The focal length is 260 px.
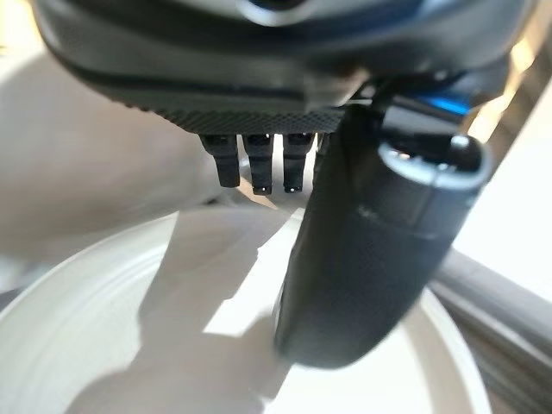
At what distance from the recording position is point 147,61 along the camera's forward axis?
4.6 cm

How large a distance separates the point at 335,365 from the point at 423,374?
0.089m

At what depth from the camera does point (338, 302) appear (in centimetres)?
7.0

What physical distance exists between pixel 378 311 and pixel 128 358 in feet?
0.480

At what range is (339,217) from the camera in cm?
6.0

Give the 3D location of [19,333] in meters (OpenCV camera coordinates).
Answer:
(-0.133, 0.057, 0.131)

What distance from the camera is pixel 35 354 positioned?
13.1 cm

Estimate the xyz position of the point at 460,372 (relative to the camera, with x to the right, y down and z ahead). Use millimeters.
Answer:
(89, 77, 133)

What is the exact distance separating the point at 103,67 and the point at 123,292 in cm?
15.3

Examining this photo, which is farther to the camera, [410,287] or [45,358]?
[45,358]

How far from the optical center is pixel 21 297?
0.458ft

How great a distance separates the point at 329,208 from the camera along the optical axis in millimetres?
62

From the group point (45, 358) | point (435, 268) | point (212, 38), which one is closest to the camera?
point (212, 38)

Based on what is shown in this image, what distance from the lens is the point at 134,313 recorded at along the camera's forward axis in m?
0.161

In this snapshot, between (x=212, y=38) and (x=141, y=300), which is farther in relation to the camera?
(x=141, y=300)

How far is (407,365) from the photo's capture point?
145mm

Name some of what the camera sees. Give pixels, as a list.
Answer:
- plate (129,346)

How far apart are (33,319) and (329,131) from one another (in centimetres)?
17.4
